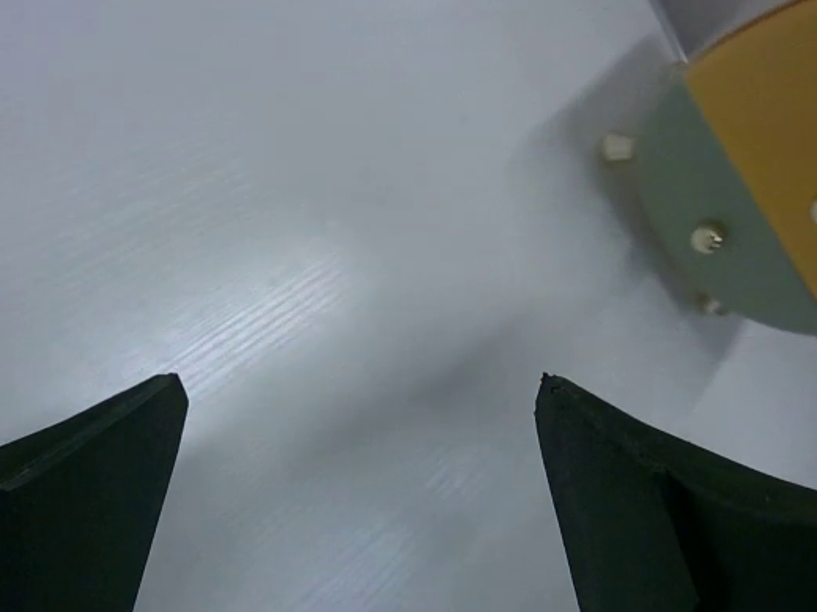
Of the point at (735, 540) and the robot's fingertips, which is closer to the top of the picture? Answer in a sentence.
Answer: The robot's fingertips are nearer the top of the picture than the point at (735, 540).
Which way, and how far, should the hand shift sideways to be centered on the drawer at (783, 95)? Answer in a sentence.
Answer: With respect to the gripper tips, the lateral displacement of the drawer at (783, 95) is 0.237 meters right.
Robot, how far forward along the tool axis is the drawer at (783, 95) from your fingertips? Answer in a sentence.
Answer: In the pointing direction, the distance still to close between the jaws and the drawer at (783, 95) is 0.235 meters.
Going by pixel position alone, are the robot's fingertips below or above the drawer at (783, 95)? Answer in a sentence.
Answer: The robot's fingertips appear below the drawer at (783, 95) in the image.
